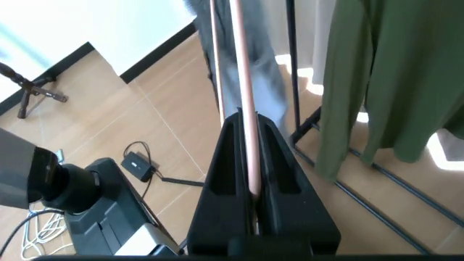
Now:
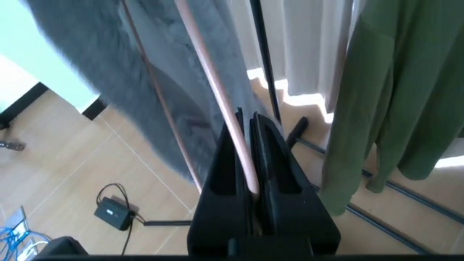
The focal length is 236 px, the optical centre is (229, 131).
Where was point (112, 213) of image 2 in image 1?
[136, 166]
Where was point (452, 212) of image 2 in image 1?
[448, 211]
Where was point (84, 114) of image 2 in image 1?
[121, 77]
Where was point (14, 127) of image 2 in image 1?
[60, 82]
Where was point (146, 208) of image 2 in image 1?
[165, 166]
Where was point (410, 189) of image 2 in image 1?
[412, 184]
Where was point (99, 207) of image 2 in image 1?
[125, 159]
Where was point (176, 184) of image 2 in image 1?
[195, 150]
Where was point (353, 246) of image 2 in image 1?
[346, 226]
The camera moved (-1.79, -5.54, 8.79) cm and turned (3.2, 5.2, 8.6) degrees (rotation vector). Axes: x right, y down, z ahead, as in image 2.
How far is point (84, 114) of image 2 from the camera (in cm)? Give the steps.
Same point in image 1: (121, 77)
Lens distortion: small
With the camera's turn undone = (121, 77) rotated by (-3.2, -5.2, -8.6) degrees = (89, 107)
Shift in y = 107 − 114 = -7 px, too small to triangulate
Estimated depth ≈ 158.8 cm
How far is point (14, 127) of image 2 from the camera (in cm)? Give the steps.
Same point in image 1: (60, 82)
Lens distortion: small
With the camera's turn undone = (60, 82) rotated by (-3.2, -5.2, -8.6) degrees = (22, 122)
Shift in x = 22 − 14 = 8 px, too small to triangulate
Estimated depth ≈ 189.6 cm
